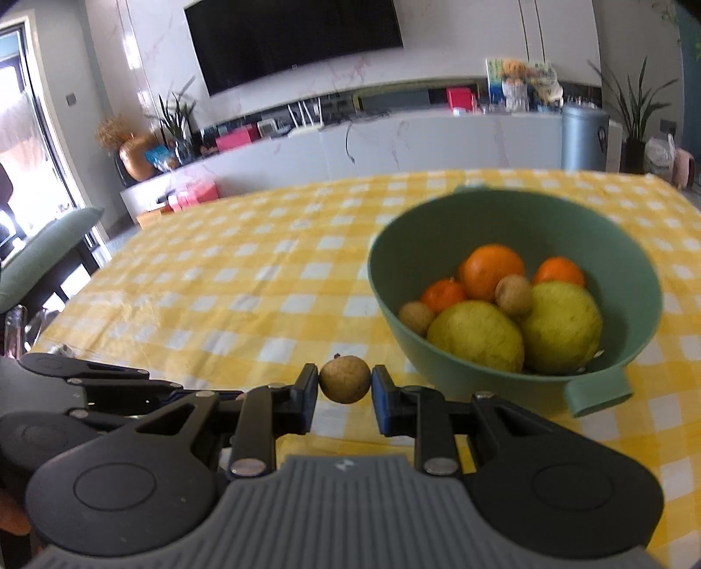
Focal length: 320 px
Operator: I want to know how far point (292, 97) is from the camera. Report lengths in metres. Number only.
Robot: 1.72
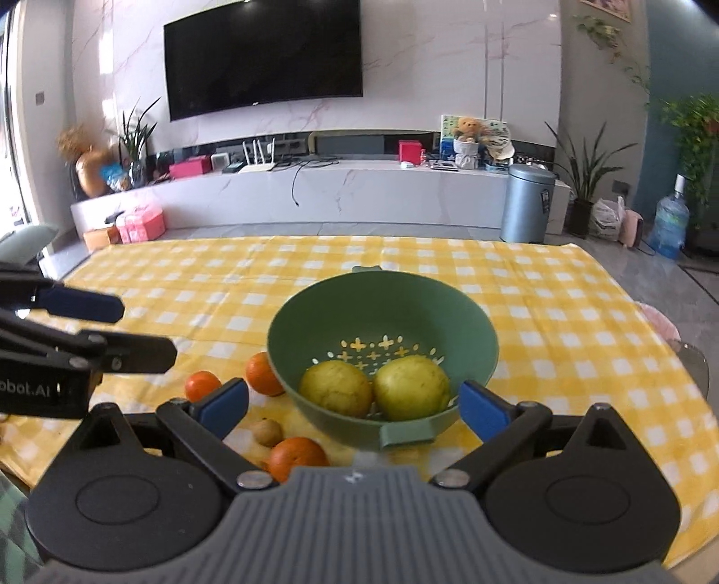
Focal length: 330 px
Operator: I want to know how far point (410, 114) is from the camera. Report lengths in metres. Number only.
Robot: 1.68
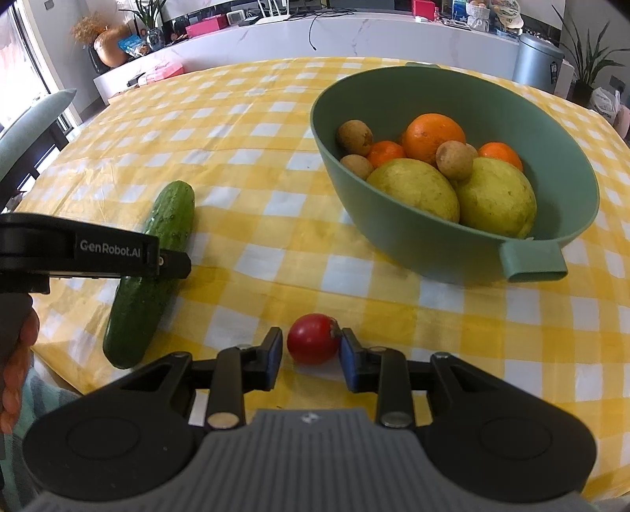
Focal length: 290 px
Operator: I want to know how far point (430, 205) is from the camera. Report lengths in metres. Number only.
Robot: 0.14
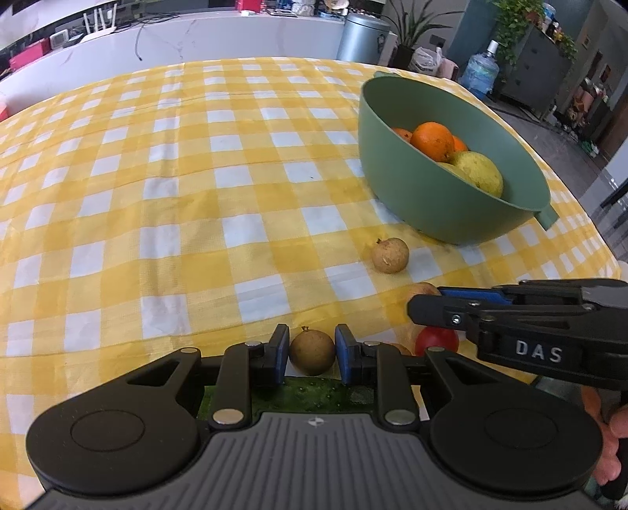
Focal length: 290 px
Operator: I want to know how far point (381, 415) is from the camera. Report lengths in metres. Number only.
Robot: 0.06
